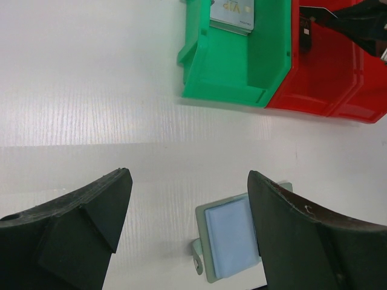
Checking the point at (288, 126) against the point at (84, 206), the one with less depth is the point at (84, 206).
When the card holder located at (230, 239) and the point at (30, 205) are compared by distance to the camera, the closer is the point at (30, 205).
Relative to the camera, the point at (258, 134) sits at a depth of 35.4 cm.
